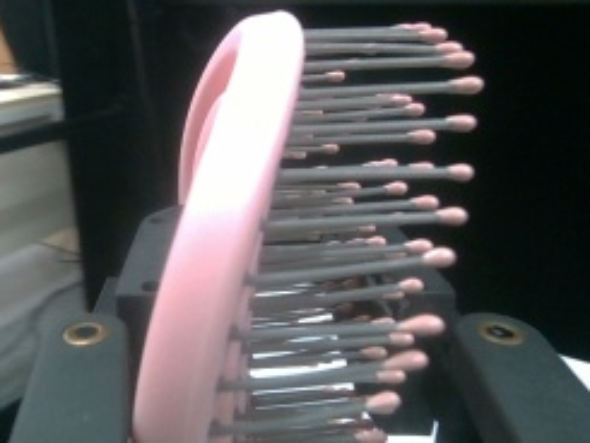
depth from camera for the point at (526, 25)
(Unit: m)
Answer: 1.11
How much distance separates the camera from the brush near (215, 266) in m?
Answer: 0.06
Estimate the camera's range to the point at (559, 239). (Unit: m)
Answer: 1.21
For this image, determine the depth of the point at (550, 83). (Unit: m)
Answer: 1.13
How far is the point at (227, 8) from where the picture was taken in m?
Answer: 1.36
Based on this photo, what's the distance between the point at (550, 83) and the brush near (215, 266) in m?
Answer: 1.22
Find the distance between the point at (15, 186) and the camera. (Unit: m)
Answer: 1.54
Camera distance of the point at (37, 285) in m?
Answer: 1.84
